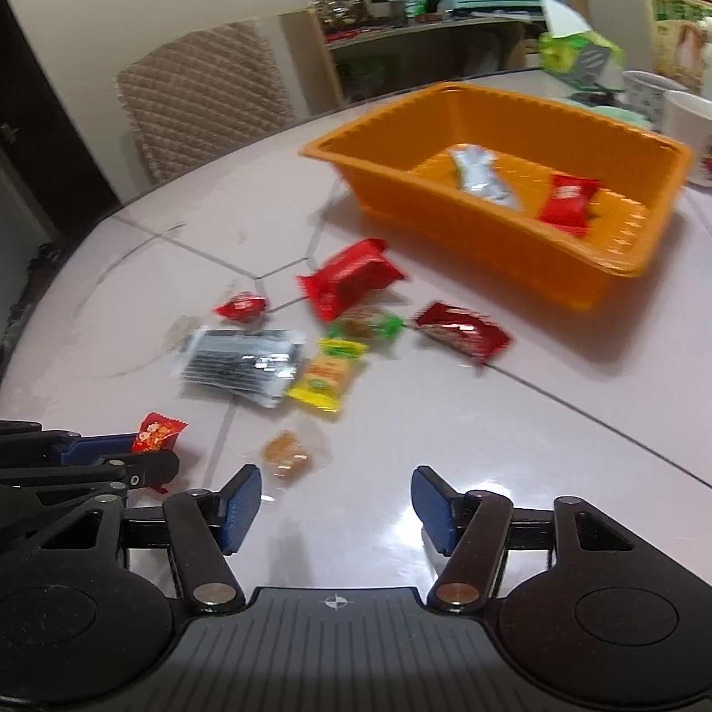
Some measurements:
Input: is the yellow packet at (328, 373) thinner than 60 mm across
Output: yes
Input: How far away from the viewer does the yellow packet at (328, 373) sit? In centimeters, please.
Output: Approximately 23.6 cm.
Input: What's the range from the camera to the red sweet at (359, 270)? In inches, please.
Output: Approximately 10.1 in.
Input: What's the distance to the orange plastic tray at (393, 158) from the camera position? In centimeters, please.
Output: It's 35.2 cm away.
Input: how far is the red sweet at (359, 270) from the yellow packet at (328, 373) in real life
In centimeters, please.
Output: Best guess: 7.1 cm.
